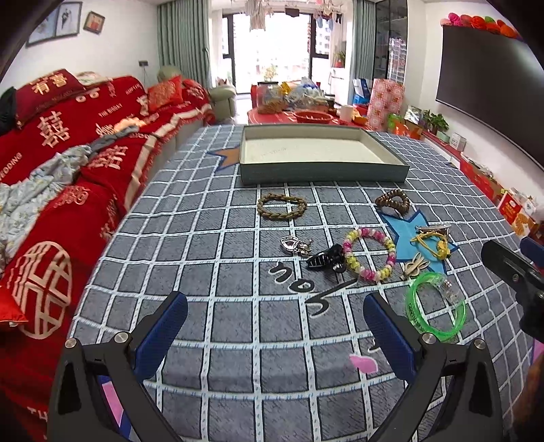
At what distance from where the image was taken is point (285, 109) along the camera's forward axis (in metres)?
1.206

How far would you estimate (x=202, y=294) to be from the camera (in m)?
0.178

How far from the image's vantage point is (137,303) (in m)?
0.167

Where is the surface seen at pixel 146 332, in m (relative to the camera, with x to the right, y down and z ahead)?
(-0.052, 0.040, 0.067)

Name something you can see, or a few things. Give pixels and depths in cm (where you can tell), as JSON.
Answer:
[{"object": "braided brown bracelet", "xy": [282, 205]}, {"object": "red-covered sofa", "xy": [85, 197]}, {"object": "silver charm", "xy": [294, 245], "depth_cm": 21.5}, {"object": "pink-yellow bead bracelet", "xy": [370, 252]}, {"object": "empty grey tray", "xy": [323, 169], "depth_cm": 29.7}]

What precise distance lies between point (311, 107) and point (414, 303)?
1.295 meters

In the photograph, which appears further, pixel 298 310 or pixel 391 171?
pixel 391 171

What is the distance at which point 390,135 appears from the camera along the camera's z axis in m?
0.546

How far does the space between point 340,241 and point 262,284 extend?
0.325 feet

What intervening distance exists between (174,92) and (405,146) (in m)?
2.122

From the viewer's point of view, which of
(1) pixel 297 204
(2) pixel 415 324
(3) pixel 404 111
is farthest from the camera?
(3) pixel 404 111

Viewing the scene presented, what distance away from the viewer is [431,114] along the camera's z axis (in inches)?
67.09

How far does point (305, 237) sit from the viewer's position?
0.749 ft

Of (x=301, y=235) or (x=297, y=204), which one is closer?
(x=301, y=235)

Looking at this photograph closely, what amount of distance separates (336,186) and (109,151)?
3.615ft

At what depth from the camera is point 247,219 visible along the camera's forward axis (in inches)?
9.86

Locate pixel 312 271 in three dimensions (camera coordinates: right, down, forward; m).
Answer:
(0.036, 0.037, 0.196)

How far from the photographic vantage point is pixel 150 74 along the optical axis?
191.2 cm
